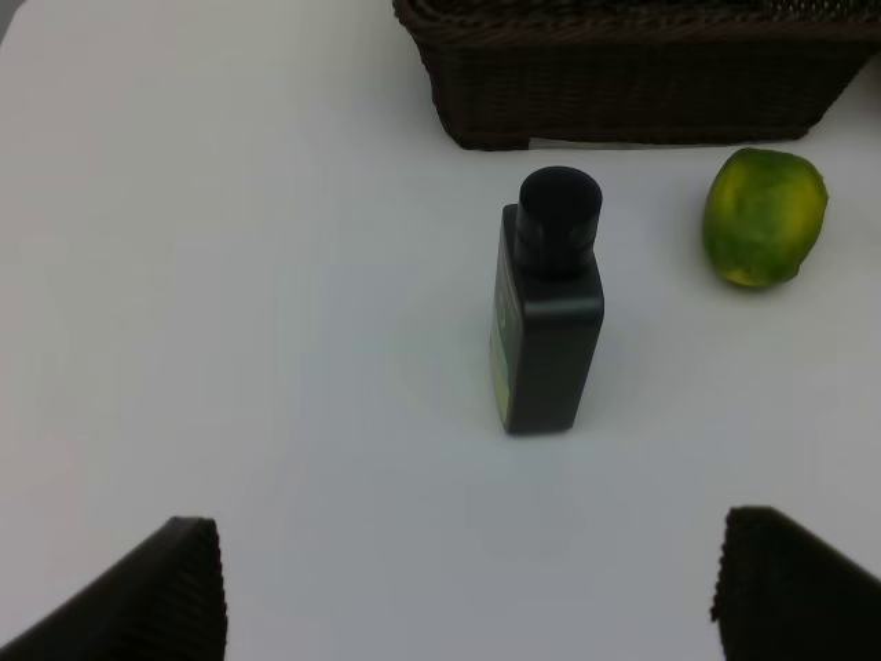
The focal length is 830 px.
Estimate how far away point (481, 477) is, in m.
0.399
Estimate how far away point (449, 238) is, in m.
0.489
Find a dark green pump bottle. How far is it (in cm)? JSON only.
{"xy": [547, 324], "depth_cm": 33.7}
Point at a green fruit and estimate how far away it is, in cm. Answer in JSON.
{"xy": [764, 218], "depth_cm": 43.3}
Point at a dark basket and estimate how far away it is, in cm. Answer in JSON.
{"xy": [635, 83], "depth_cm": 48.2}
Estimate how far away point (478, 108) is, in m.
0.496
